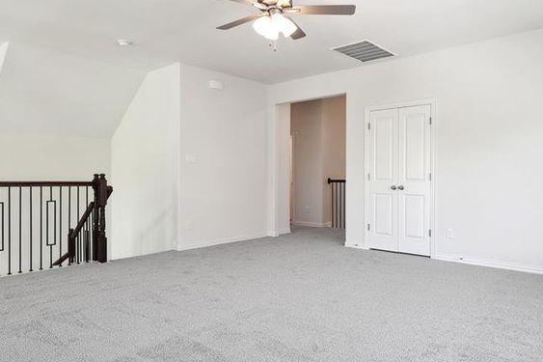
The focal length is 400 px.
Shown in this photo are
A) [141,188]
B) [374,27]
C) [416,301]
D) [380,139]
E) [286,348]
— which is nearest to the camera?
[286,348]

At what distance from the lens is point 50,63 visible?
5715 mm

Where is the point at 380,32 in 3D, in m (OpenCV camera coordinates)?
(1.26, -1.71, 4.46)

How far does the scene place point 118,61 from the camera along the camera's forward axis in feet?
19.4

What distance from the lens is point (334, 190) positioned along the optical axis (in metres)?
8.75

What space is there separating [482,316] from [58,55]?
600cm

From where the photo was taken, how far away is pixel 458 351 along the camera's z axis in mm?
2410

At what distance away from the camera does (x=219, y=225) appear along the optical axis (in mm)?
6429

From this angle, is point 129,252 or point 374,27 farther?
point 129,252

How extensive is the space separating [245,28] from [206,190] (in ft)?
8.79

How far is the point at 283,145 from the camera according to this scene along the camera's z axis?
742 centimetres

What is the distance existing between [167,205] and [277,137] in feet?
7.58

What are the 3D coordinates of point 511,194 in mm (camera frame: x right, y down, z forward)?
(2840, 158, 4490)

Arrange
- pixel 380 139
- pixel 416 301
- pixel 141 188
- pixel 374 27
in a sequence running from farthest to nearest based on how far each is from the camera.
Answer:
pixel 141 188
pixel 380 139
pixel 374 27
pixel 416 301

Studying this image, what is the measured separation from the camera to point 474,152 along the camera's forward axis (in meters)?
4.81

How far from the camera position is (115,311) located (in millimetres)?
3268

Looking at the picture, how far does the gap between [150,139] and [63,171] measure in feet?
6.12

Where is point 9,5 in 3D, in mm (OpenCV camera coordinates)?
(-2523, -1700, 3980)

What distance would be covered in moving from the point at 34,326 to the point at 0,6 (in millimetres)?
3081

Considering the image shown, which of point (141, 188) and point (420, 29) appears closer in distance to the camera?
point (420, 29)

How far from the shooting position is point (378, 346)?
2.52 metres

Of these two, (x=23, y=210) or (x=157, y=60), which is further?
(x=23, y=210)

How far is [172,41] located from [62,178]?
3.70m
